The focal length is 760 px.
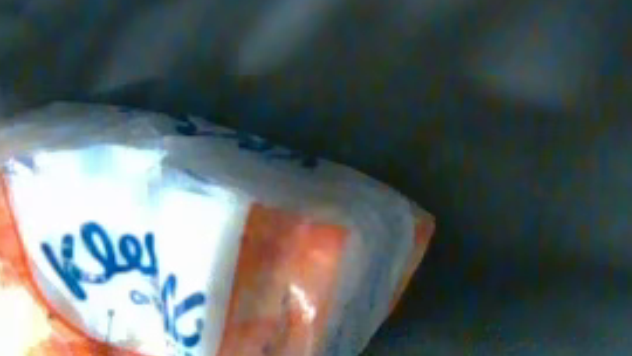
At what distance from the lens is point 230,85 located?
0.092 m

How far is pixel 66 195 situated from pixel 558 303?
5.4cm

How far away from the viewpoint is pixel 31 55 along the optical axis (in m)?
0.091

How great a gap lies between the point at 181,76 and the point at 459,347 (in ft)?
0.152

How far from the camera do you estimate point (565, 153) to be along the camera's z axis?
0.265 ft

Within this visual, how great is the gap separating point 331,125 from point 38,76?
0.037 m

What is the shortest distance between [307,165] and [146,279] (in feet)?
0.072

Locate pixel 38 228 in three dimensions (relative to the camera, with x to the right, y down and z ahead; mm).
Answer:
(-31, 6, 82)

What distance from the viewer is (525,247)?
8.4cm

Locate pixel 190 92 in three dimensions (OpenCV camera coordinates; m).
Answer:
(-0.016, -0.011, 0.094)

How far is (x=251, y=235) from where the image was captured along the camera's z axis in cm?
7.0

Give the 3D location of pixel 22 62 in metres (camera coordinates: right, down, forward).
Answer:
(-0.036, -0.014, 0.091)

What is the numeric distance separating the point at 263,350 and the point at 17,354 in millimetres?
36

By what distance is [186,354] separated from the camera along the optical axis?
2.85 inches

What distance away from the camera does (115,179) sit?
77mm

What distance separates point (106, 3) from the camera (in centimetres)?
9.1

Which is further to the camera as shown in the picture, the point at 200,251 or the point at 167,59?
the point at 167,59

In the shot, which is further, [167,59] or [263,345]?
[167,59]

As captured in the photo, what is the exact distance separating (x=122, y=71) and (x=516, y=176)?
0.049 meters

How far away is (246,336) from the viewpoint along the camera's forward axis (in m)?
0.071
